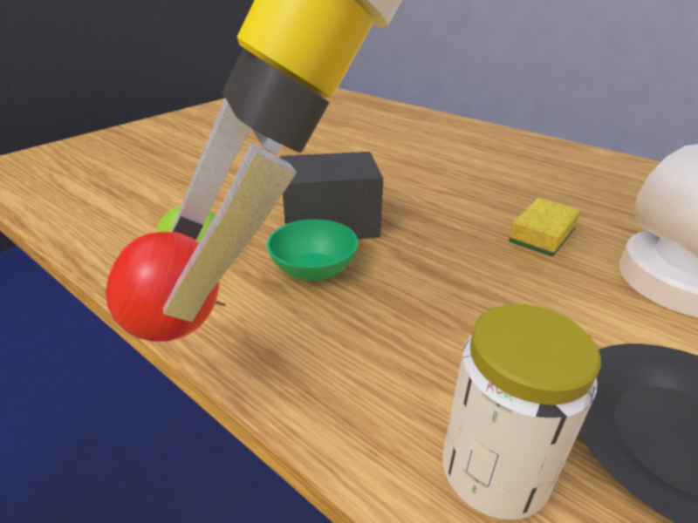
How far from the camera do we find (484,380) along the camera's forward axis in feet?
0.88

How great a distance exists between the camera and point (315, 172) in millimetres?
580

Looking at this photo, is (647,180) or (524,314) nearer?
(524,314)

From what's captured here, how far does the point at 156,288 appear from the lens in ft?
0.95

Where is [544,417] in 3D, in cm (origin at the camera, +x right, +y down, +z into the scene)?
(10.5, 8.4, 25.2)

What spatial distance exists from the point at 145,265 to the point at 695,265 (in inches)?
20.60

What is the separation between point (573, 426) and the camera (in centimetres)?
26.3

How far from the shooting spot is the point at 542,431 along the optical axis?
0.849 ft

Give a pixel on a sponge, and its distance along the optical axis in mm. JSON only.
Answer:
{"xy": [544, 227], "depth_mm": 582}

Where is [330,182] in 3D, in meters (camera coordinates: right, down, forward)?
(-0.022, -0.094, 0.562)

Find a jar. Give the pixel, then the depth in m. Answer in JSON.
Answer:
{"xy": [517, 408], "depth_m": 0.256}

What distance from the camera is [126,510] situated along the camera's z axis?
1.26m

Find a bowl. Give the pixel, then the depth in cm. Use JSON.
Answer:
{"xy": [312, 248], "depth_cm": 58.0}

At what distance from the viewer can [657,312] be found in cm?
49.7

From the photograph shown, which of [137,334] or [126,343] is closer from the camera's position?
[137,334]

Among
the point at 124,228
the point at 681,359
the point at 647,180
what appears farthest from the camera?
the point at 124,228

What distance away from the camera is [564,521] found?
1.038 ft

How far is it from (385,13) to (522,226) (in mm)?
394

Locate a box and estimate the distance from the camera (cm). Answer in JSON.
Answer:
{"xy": [336, 191], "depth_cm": 56.9}

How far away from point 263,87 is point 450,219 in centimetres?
45.8

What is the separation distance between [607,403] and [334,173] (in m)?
0.37
